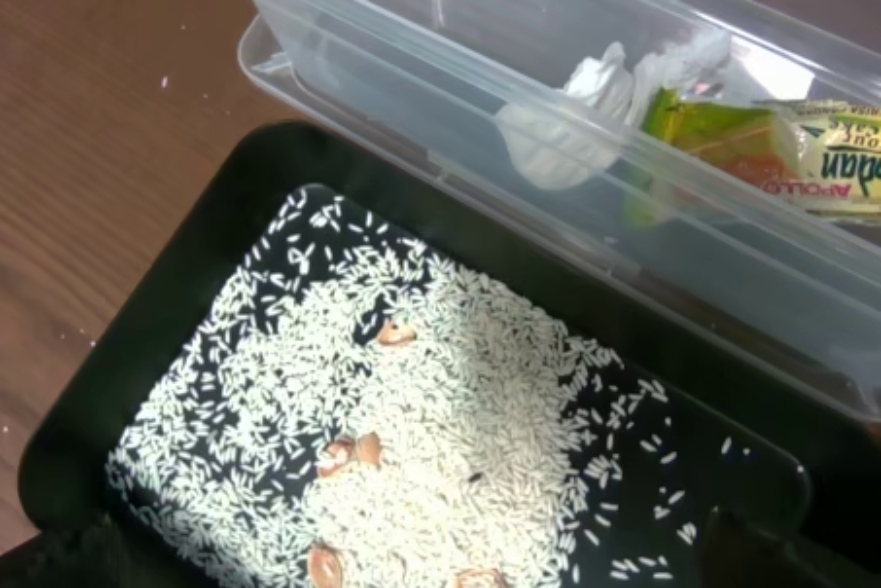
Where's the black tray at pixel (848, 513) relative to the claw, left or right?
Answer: Looks like right.
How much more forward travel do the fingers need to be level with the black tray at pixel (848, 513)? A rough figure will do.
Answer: 10 cm from the fingertips.
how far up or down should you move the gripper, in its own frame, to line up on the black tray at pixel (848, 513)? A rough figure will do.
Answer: Shift 9 cm down.
